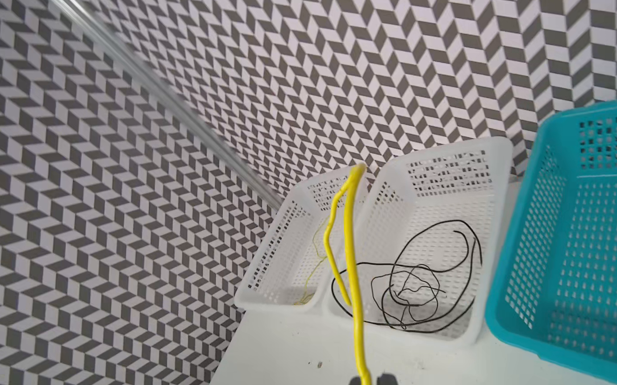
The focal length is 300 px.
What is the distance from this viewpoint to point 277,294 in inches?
29.39

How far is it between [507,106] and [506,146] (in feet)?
0.187

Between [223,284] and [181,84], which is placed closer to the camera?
[181,84]

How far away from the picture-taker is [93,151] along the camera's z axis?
28.26 inches

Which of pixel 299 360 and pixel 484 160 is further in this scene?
pixel 299 360

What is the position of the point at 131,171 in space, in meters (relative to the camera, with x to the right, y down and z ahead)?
(-0.388, -0.037, 0.756)

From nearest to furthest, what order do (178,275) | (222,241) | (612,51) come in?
(612,51) → (178,275) → (222,241)

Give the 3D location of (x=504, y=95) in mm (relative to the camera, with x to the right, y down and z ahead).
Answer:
(289, -134, 410)

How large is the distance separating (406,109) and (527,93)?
0.182 metres

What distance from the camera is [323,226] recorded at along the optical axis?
83.5 cm

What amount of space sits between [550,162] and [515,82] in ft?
0.397

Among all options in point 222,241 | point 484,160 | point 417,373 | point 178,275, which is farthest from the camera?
point 222,241

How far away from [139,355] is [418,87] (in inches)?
30.71

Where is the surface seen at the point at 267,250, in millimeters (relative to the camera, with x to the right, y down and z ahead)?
(-93, 141, 763)

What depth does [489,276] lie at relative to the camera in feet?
1.074

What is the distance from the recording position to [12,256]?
614 mm

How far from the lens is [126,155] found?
29.79 inches

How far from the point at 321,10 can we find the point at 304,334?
563mm

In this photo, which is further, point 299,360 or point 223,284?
point 223,284

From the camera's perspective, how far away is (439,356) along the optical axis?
410 millimetres

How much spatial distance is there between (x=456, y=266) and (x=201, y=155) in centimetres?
69.5

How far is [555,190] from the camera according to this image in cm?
39.7

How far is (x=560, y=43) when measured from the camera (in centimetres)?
33.8
